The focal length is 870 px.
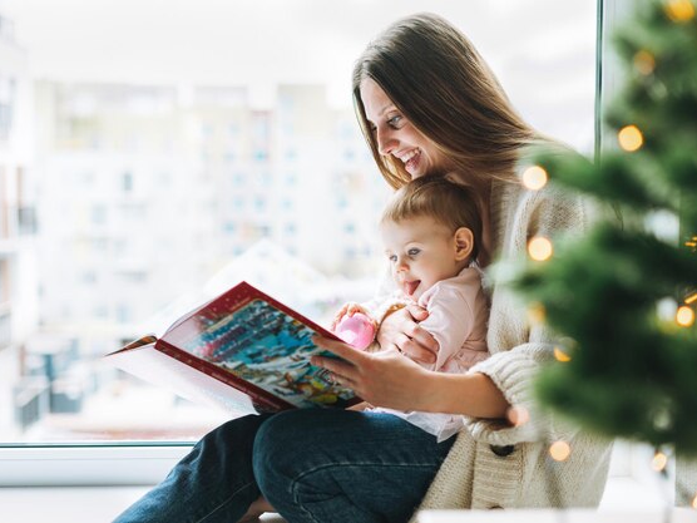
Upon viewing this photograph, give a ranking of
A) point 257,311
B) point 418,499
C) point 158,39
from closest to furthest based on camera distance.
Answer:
point 257,311
point 418,499
point 158,39

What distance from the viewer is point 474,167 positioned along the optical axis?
1.44 meters

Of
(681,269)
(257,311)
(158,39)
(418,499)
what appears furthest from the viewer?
(158,39)

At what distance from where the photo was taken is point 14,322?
72.7 inches

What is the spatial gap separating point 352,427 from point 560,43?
0.97 m

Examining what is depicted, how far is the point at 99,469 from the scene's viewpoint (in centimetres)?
183

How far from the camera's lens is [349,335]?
1524 mm

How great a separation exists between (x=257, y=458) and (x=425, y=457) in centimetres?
26

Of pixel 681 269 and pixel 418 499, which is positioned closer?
pixel 681 269

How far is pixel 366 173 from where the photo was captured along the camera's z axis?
1880 mm

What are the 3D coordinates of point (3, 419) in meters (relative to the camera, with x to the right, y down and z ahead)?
(-0.74, 0.34, 1.87)

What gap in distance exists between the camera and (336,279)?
6.22 ft

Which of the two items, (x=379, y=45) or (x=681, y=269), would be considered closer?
(x=681, y=269)

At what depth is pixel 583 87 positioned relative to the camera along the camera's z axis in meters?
1.84

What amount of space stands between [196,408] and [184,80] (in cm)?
72

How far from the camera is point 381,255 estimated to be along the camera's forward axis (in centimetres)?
189

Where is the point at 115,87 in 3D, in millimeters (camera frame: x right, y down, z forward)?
(-482, -361, 1805)

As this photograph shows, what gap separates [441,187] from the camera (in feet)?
4.84

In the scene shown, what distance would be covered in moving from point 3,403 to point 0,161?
20.2 inches

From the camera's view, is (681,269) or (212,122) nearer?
(681,269)

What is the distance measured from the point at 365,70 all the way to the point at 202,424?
906 millimetres

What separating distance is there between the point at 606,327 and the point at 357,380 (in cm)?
66

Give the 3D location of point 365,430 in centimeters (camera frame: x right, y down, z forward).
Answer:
(3, 27, 136)
